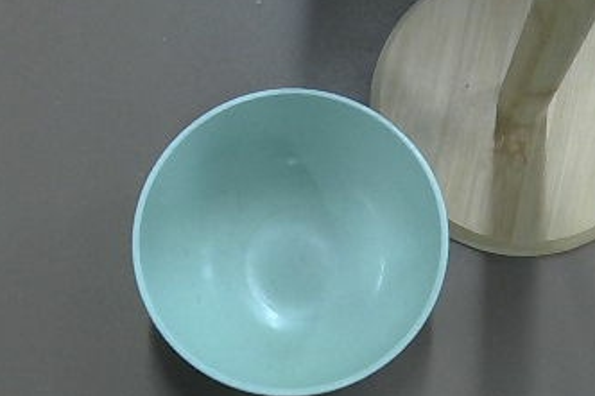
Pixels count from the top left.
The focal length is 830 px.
Q1. Would a person carrying the green bowl at (289, 226) over to the wooden stand at (529, 88) have to move it toward the right or the left side of the photo?
A1. Right

Q2. As the frame is displayed, does the green bowl at (289, 226) sit down or up from the wooden stand at (529, 88)?
A2. Down

Q3. Estimate the width of the green bowl at (289, 226): is it above 3 in? Write 1 for yes and 0 for no.
A3. 1

